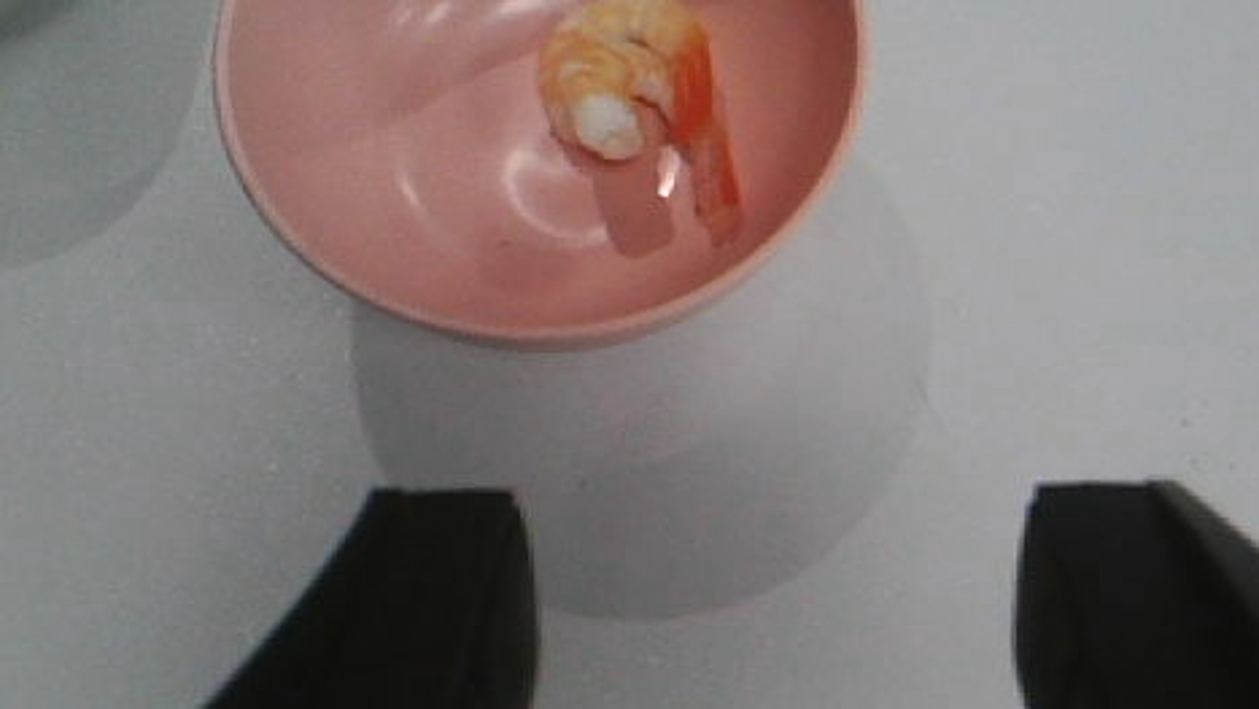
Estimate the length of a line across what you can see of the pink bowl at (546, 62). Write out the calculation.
Physical size ~ 13.2 cm
Edges: (217, 62), (864, 62)
Apparent size = 864 - 217 = 647 px
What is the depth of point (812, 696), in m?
0.288
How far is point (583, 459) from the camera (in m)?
0.305
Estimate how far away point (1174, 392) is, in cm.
31.7
